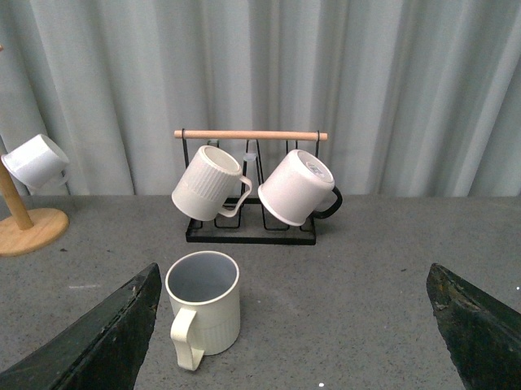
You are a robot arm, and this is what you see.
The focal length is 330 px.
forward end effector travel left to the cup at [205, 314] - 15 cm
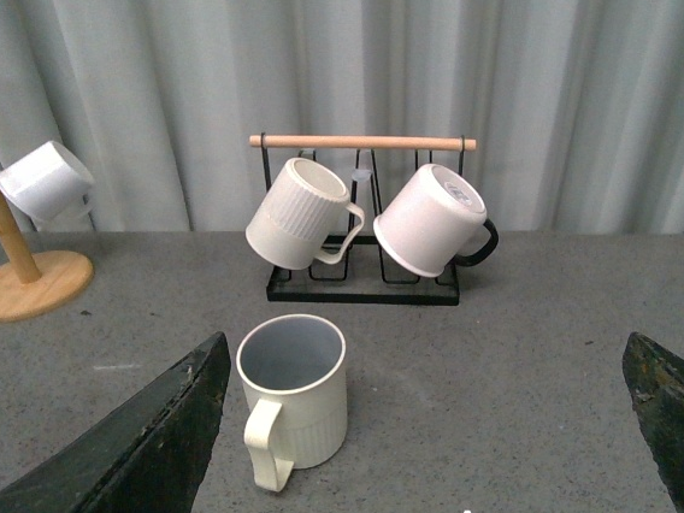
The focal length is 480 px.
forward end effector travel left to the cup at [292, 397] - 15 cm
